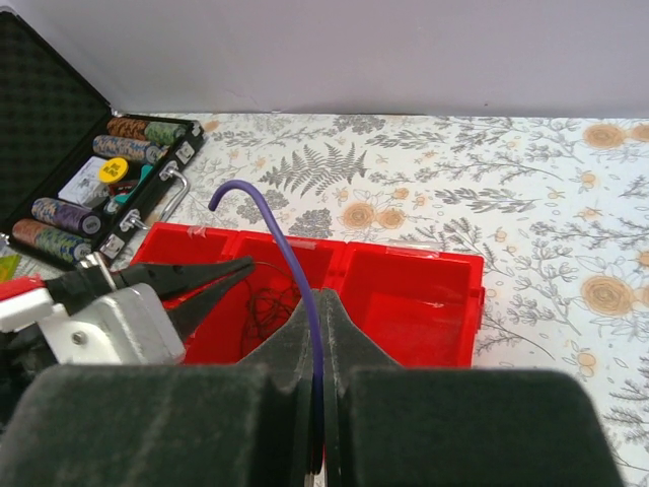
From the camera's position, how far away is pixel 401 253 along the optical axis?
1.135 ft

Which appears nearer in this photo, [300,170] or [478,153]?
[478,153]

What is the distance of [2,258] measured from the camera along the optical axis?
632 millimetres

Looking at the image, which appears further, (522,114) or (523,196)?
(522,114)

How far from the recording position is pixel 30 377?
8.63 inches

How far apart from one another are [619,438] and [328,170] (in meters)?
0.411

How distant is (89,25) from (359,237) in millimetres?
548

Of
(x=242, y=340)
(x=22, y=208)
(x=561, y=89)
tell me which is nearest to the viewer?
(x=242, y=340)

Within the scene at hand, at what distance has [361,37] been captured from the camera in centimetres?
48.4

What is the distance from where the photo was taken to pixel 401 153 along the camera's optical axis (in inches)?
20.49

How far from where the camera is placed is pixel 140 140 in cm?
66.5

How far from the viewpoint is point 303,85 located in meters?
0.583

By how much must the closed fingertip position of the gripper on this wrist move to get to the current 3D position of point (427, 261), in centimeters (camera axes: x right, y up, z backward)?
(8.9, 0.8, -19.0)

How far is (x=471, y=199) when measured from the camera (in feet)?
1.480

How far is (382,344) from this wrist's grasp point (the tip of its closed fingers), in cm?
25.4

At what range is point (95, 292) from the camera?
0.548 ft

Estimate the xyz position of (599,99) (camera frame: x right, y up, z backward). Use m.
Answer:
(0.318, 0.171, -0.456)

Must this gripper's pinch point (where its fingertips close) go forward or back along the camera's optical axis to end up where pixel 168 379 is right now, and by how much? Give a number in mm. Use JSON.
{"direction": "back", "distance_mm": 116}

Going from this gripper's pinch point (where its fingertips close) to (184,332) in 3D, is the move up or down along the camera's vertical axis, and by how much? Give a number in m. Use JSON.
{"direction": "down", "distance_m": 0.031}

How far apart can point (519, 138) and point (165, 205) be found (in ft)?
1.632

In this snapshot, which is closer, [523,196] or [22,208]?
[523,196]

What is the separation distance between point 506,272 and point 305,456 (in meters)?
0.377

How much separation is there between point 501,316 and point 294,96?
0.432m

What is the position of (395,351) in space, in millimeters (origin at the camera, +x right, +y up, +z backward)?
(68, -98, -378)

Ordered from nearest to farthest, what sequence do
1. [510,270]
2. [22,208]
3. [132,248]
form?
[510,270] → [132,248] → [22,208]

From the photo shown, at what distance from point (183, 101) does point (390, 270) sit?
537mm

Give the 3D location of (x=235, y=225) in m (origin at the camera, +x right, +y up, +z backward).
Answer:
(-0.119, 0.030, -0.534)
